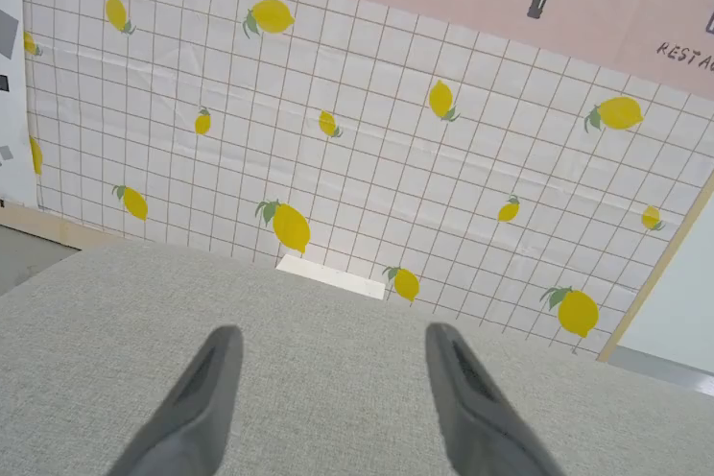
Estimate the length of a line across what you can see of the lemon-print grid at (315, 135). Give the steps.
True span ≈ 125.2 cm
Edge pixels: (29, 62), (675, 228)
Span in the image = √((675 − 29)² + (228 − 62)²) = 667 px
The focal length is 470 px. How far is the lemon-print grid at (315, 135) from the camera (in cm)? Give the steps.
Depth = focal length × true span / span in the image = 470 × 125.2 / 667 = 88.2 cm
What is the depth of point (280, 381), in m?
0.31
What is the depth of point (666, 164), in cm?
77.6
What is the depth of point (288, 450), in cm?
25.8
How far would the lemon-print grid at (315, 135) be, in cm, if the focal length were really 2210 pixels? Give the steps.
Depth = focal length × true span / span in the image = 2210 × 125.2 / 667 = 414.8 cm
